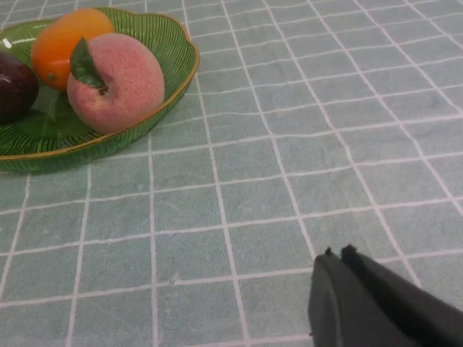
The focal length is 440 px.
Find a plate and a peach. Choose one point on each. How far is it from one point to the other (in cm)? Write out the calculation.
Plate: pixel (43, 143), depth ~ 37.3 cm
Peach: pixel (114, 105), depth ~ 32.0 cm
Difference in the image plane ~ 7.1 cm
Depth difference = 37.3 - 32.0 = 5.3 cm
Distance = sqrt(difference in the image plane**2 + depth difference**2) = sqrt(7.1**2 + 5.3**2) = 8.9 cm
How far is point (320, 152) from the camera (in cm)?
31.6
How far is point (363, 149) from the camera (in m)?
0.311
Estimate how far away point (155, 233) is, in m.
0.283
